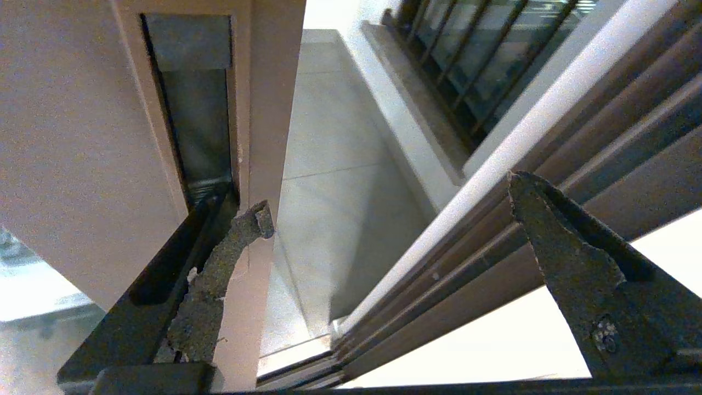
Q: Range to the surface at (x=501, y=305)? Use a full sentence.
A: From where the picture was taken, the surface at (x=501, y=305) is about 46.3 cm away.
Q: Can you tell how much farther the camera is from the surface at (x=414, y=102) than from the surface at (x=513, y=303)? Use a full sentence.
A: The camera's distance to the surface at (x=414, y=102) is greater than its distance to the surface at (x=513, y=303) by 98.7 cm.
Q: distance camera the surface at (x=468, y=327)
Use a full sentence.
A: The camera's distance to the surface at (x=468, y=327) comes out to 54.5 cm.
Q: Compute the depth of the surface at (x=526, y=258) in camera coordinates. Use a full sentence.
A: The camera sees the surface at (x=526, y=258) at a depth of 39.7 cm.
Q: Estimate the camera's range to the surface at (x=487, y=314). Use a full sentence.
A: Measured from the camera, the surface at (x=487, y=314) is 49.4 cm away.
